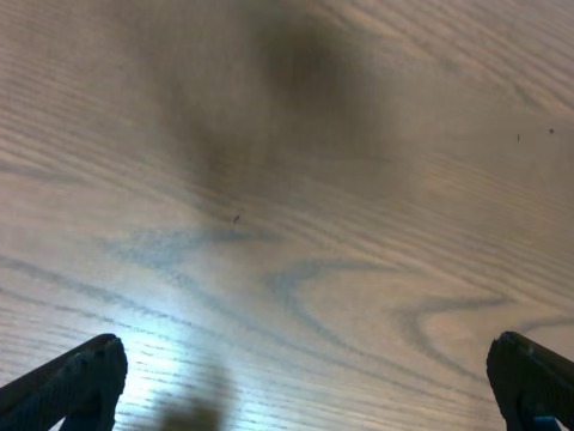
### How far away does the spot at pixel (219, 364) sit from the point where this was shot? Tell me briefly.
The spot at pixel (219, 364) sits about 11.3 inches away.

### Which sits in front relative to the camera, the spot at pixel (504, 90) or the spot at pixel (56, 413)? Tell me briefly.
The spot at pixel (56, 413), by the look of it.

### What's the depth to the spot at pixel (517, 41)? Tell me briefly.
About 13.8 inches from the camera.

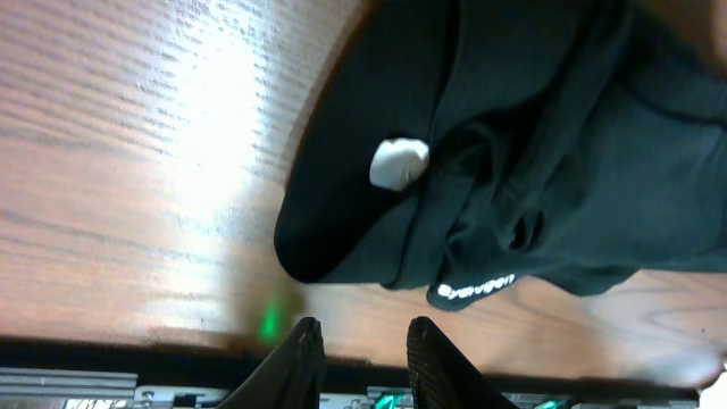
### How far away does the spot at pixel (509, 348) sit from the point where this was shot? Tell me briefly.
The spot at pixel (509, 348) sits about 15.0 inches away.

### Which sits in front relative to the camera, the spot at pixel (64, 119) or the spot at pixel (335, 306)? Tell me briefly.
The spot at pixel (64, 119), by the look of it.

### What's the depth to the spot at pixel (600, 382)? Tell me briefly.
About 19.9 inches from the camera.

